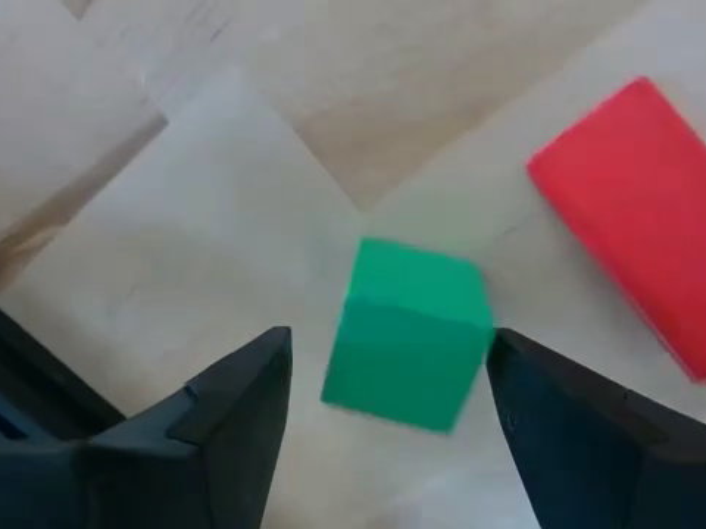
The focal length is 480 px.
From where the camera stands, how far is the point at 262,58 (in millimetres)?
107

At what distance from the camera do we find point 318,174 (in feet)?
0.38

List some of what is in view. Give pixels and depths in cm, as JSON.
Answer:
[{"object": "green cube", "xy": [408, 335], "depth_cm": 9.7}, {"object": "red bar", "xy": [675, 228], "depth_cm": 9.7}]

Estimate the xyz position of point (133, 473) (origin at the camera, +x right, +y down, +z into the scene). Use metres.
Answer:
(-0.021, 0.020, 0.044)

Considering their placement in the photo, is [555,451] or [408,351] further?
[408,351]

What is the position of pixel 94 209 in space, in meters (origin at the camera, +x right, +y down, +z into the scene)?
(-0.069, -0.015, 0.128)

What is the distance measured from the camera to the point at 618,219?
10.1 cm

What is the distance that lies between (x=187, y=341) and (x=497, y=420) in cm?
9.7

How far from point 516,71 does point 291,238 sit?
2.60 inches

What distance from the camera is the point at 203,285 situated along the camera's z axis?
0.13 metres

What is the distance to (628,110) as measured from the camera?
99mm

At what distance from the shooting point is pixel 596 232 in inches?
4.10

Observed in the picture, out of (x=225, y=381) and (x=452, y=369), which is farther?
(x=452, y=369)

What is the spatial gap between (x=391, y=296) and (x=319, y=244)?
3.4 centimetres

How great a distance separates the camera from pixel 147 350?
14.7 centimetres

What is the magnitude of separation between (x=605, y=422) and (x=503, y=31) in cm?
7.9

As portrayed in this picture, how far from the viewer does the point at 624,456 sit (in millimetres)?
61
